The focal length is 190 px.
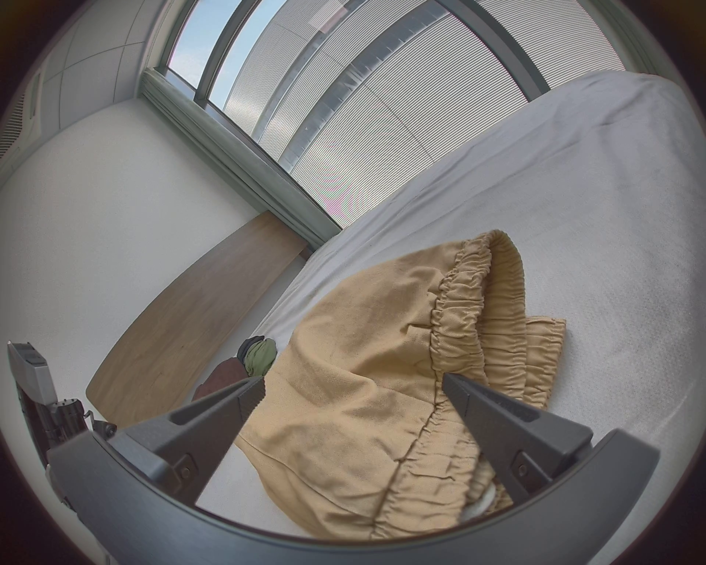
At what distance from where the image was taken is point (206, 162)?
41.74 inches

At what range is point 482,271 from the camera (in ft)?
0.282

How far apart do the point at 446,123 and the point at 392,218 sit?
2.360 feet

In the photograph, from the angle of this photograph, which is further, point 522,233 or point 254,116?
point 254,116

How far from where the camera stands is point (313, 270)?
2.701 feet

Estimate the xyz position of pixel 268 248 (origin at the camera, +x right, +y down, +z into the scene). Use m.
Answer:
(-0.530, -0.217, 1.142)

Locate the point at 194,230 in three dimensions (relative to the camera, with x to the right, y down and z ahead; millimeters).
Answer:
(-944, -312, 914)

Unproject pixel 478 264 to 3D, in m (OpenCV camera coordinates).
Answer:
(0.066, -0.009, 0.089)

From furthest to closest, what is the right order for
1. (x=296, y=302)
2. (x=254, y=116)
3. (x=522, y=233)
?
(x=254, y=116) > (x=296, y=302) > (x=522, y=233)

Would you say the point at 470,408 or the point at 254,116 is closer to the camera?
the point at 470,408

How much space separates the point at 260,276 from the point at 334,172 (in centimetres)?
75.9

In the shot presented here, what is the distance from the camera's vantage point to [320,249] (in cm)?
120.7

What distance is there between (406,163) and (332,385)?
109.1 cm

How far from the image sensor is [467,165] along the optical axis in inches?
14.95

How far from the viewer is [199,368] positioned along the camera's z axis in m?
0.662

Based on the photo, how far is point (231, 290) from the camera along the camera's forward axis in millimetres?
904

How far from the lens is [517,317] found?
0.277 ft

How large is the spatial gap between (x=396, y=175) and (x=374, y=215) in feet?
1.272

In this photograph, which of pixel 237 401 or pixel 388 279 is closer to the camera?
pixel 237 401

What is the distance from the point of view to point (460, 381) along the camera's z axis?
7.4 centimetres

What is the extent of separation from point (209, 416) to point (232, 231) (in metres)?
1.324

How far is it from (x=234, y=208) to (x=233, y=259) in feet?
1.472

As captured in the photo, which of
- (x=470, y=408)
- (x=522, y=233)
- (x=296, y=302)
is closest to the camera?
(x=470, y=408)
